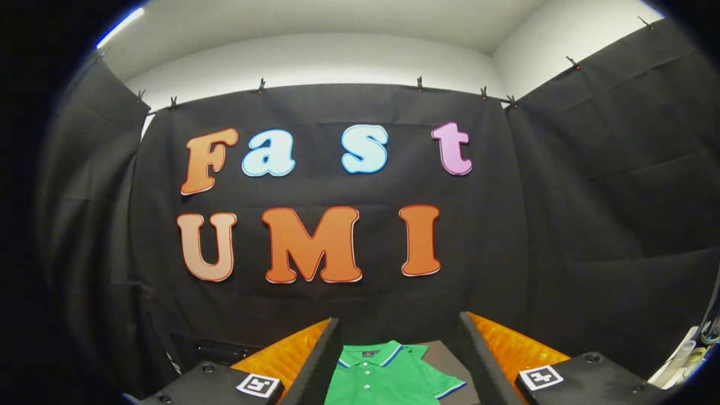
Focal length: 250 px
[request] What's the distance from my viewpoint to the black cloth wall seen at column 590, row 201?
[reply] 28.1 inches
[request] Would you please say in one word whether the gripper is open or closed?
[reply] Open
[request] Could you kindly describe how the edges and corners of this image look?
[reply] The view is curved like a fisheye lens, with the corners darkened to black.
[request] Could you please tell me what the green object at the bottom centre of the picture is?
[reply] It is a green collared polo shirt.
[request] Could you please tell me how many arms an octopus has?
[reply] An octopus has eight arms.
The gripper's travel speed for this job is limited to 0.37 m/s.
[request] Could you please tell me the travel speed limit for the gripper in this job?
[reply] The gripper's travel speed limit is 0.37 m/s.
